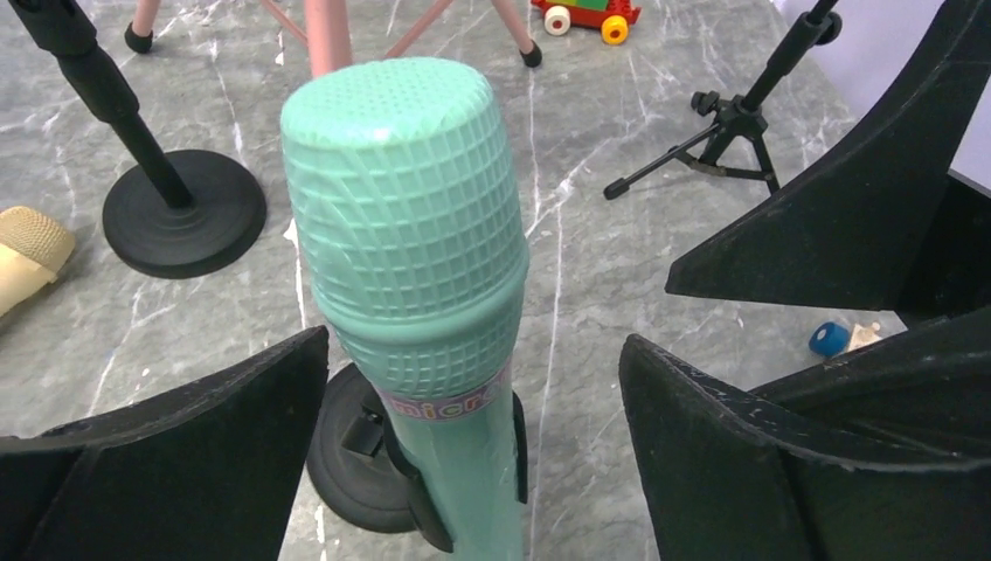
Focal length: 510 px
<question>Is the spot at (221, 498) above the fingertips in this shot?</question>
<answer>no</answer>
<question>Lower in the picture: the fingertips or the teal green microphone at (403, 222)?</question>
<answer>the fingertips</answer>
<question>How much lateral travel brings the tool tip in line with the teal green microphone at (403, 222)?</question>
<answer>left: 0.008 meters</answer>
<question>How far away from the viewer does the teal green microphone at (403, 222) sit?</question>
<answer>about 0.078 meters</answer>
